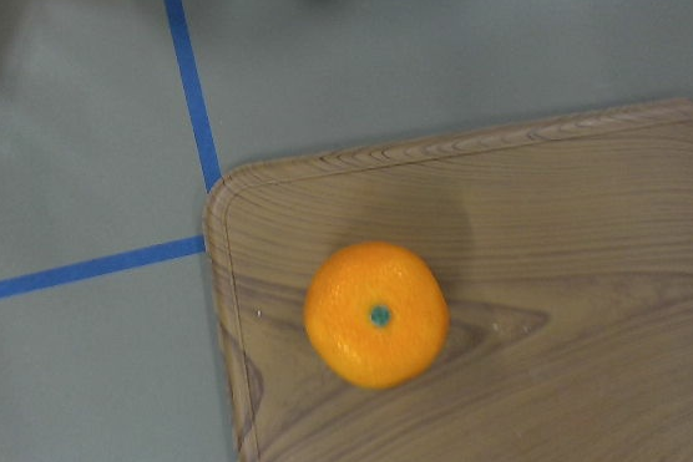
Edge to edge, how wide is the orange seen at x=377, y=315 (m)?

0.067

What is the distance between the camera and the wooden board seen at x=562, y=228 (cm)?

32.2

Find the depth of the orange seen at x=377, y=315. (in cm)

27.2

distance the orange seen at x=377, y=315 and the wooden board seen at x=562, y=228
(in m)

0.126

